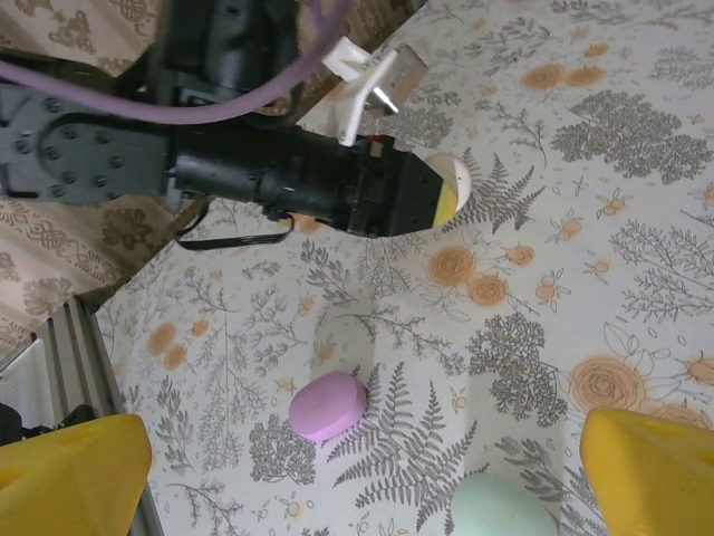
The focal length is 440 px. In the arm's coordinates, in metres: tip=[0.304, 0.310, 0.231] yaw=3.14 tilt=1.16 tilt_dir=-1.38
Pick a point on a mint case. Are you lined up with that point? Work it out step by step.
Mint case: at (501, 505)
Where the gripper would land if lowered straight down: below the image
Gap right in the image ~ -0.004 m
Gap up in the image ~ 0.017 m
Image right, in the arm's axes = (cos(yaw), sin(yaw)) = (cos(3.14), sin(3.14)) = (-1.000, 0.002)
Image up, in the arm's axes = (-sin(yaw), cos(yaw)) = (-0.002, -1.000)
Move = gap right * image right + gap up * image up = -0.004 * (-1.000, 0.002) + 0.017 * (-0.002, -1.000) = (0.004, -0.017) m
Target = tip + move = (0.304, 0.310) + (0.004, -0.017) = (0.308, 0.293) m
Distance to move = sqrt(0.004**2 + (-0.017)**2) = 0.017 m
Lined up (within 0.02 m)? 0.017 < 0.02, so yes
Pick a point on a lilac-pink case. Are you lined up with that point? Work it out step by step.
Lilac-pink case: at (328, 405)
Where the gripper would land if lowered straight down: below the image
Gap right in the image ~ -0.112 m
Gap up in the image ~ 0.093 m
Image right, in the arm's axes = (cos(yaw), sin(yaw)) = (cos(3.14), sin(3.14)) = (-1.000, 0.002)
Image up, in the arm's axes = (-sin(yaw), cos(yaw)) = (-0.002, -1.000)
Move = gap right * image right + gap up * image up = -0.112 * (-1.000, 0.002) + 0.093 * (-0.002, -1.000) = (0.112, -0.093) m
Target = tip + move = (0.304, 0.310) + (0.112, -0.093) = (0.416, 0.217) m
Distance to move = sqrt(0.112**2 + (-0.093)**2) = 0.146 m
Lined up (within 0.02 m)? 0.146 >= 0.02, so no
